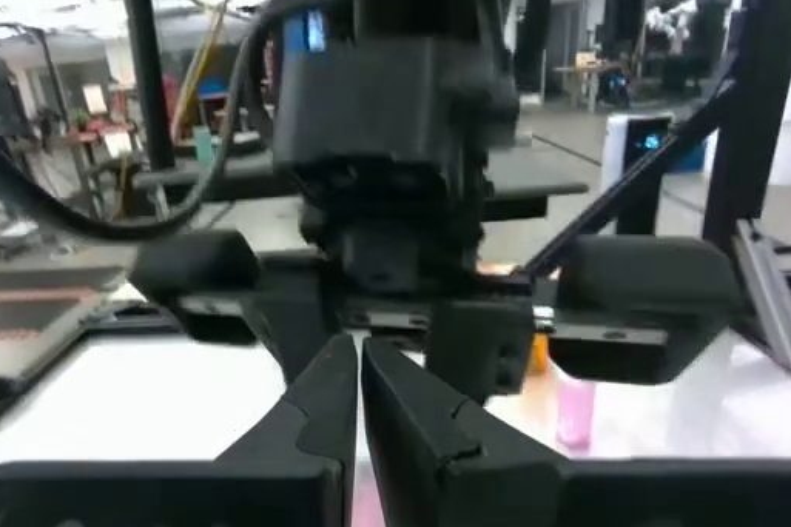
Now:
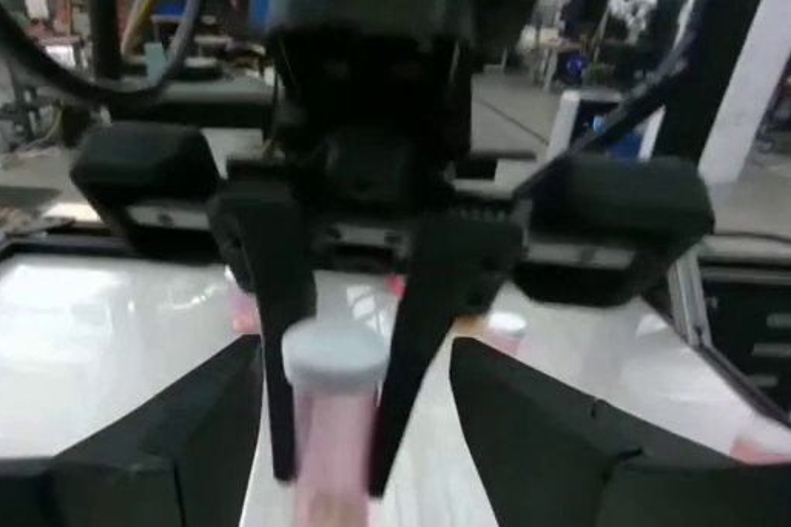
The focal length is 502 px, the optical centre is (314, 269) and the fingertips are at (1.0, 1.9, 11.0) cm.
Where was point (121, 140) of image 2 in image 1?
[166, 251]
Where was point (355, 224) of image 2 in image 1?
[380, 309]
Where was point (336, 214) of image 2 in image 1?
[362, 301]
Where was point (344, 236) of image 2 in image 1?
[371, 319]
